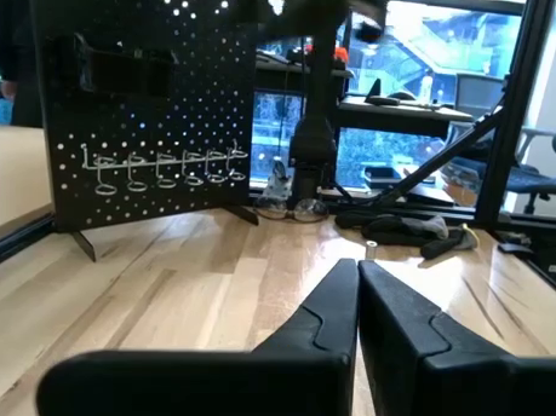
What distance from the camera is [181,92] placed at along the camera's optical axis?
56.3cm

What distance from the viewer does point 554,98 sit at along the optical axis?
2.735m

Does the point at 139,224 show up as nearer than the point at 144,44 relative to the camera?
No

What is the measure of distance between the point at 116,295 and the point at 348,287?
0.412 meters

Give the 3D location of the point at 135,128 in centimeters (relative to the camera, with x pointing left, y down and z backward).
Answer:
(19.0, -10.6, -54.0)

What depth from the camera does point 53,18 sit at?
0.459 meters

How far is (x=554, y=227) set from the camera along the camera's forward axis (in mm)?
732

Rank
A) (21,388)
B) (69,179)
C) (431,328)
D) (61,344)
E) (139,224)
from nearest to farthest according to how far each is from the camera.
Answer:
1. (431,328)
2. (21,388)
3. (61,344)
4. (69,179)
5. (139,224)

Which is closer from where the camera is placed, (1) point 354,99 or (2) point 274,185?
(2) point 274,185

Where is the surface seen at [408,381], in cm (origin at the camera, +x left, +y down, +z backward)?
(-2.0, 2.7, -5.9)

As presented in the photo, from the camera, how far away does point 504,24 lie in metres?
2.962

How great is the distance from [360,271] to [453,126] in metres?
1.038

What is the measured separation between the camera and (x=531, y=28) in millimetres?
623

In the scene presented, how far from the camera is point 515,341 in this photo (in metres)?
0.400

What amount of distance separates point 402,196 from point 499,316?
0.402 meters

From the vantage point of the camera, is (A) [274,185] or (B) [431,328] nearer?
(B) [431,328]

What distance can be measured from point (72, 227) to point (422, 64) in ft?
10.492

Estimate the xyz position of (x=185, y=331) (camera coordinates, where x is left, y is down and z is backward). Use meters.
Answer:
(0.088, 0.120, -0.388)

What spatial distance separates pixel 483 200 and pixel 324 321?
2.543 ft

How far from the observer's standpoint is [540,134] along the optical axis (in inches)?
105.57

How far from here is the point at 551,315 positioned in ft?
1.493

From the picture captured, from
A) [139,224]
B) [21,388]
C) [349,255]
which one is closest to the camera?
[21,388]

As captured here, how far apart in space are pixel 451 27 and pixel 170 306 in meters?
3.389
